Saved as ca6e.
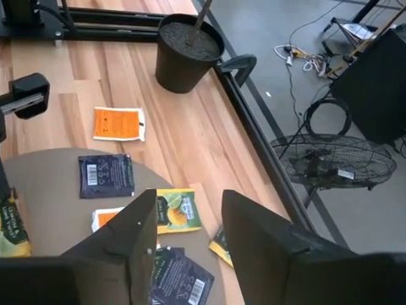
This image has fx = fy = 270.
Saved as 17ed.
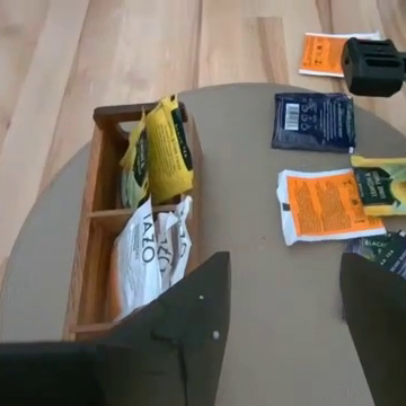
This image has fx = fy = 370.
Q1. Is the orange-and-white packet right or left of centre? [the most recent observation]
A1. right

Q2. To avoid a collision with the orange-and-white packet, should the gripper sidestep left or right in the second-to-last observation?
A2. right

